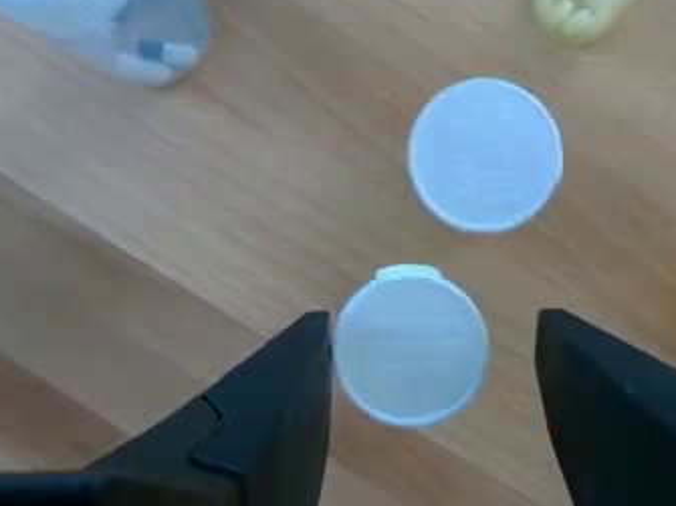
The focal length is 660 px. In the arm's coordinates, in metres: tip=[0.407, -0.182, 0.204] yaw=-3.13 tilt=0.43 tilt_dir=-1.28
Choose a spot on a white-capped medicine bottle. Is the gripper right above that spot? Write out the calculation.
White-capped medicine bottle: pixel (410, 345)
Going straight down, the gripper lands at: (445, 336)
Offset right in the image ≈ -0.003 m
Offset up in the image ≈ 0.002 m
Image right, in the arm's axes = (cos(yaw), sin(yaw)) = (cos(-3.13), sin(-3.13)) = (-1.000, -0.012)
Image up, in the arm's axes = (-sin(yaw), cos(yaw)) = (0.012, -1.000)
Move = offset right × image right + offset up × image up = -0.003 × (-1.000, -0.012) + 0.002 × (0.012, -1.000) = (0.003, -0.002) m
New position = tip + move = (0.407, -0.182) + (0.003, -0.002) = (0.410, -0.184) m
Distance to move = √(0.003² + (-0.002)²) = 0.004 m
Lined up (within 0.02 m)? 0.004 < 0.02, so yes
